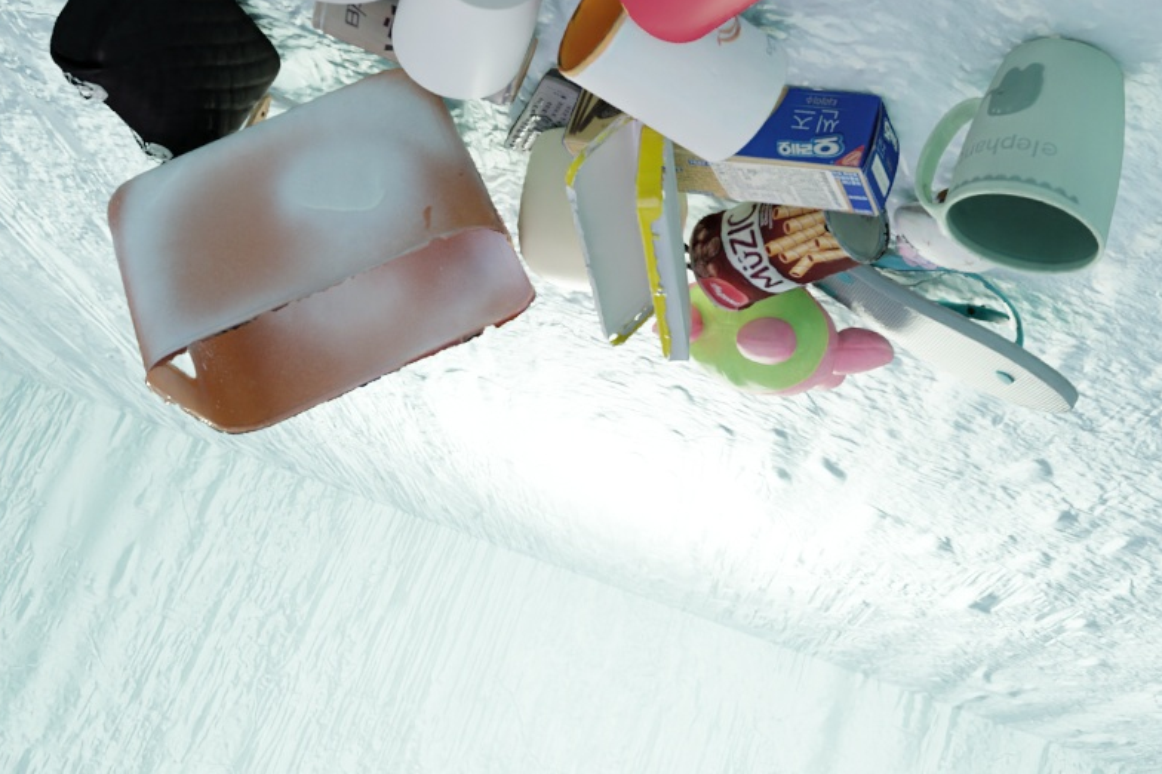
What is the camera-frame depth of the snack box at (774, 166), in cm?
86.1
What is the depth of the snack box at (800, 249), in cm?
91.3
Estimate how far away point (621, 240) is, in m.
0.85
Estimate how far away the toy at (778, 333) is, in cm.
106.4
